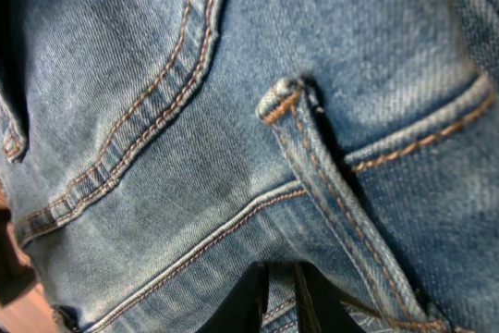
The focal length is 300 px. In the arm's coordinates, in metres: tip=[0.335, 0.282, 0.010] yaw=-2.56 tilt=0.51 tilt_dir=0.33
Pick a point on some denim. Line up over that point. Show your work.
Denim: pixel (338, 134)
Going straight down, the gripper lands at: (289, 265)
Error right in the image ≈ 0.014 m
Error up in the image ≈ 0.045 m
Image right, in the arm's axes = (cos(yaw), sin(yaw)) = (cos(-2.56), sin(-2.56)) = (-0.836, -0.549)
Image up, in the arm's axes = (-sin(yaw), cos(yaw)) = (0.549, -0.836)
Move = error right * image right + error up * image up = 0.014 * (-0.836, -0.549) + 0.045 * (0.549, -0.836) = (0.013, -0.045) m
New position = tip + move = (0.335, 0.282) + (0.013, -0.045) = (0.348, 0.237) m
Length of the move = sqrt(0.013^2 + (-0.045)^2) = 0.047 m
Lined up before the move (within 0.02 m)? 0.047 >= 0.02, so no
